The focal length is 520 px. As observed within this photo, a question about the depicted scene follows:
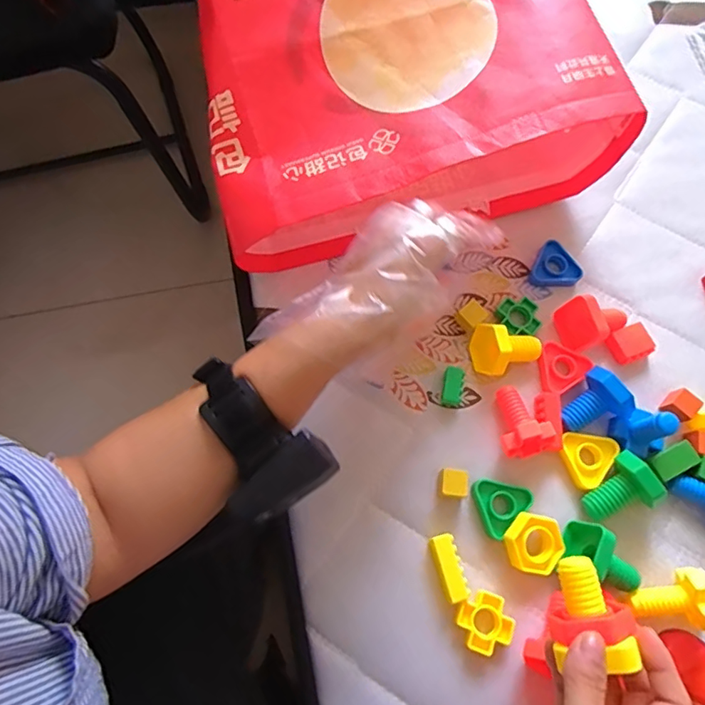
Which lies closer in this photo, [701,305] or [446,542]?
[446,542]

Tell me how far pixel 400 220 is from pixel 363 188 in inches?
2.61

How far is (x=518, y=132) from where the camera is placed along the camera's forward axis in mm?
400

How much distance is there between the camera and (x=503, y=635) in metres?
0.377

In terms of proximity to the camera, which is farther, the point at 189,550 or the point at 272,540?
the point at 272,540

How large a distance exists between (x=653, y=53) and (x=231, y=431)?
24.41 inches

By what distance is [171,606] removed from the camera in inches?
15.06

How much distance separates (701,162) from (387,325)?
0.435 meters

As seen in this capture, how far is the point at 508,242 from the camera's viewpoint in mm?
499

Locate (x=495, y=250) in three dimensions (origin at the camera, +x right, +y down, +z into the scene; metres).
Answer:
(0.137, -0.098, 0.495)

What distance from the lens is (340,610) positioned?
392mm

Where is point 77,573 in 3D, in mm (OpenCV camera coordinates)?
(-143, 116, 271)

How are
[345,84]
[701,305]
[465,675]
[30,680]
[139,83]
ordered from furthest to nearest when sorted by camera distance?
[139,83], [701,305], [345,84], [465,675], [30,680]

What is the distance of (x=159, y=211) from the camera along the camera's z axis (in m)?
0.939

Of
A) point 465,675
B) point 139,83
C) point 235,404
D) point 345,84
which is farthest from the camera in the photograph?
point 139,83

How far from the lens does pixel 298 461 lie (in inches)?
12.87

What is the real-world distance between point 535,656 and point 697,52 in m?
0.644

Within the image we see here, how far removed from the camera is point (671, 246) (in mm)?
503

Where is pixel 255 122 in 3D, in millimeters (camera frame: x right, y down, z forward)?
(-82, -194, 437)

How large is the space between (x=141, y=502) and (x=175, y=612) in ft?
0.401

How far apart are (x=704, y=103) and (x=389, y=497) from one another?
54.0 centimetres

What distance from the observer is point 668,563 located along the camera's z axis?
40.5 centimetres
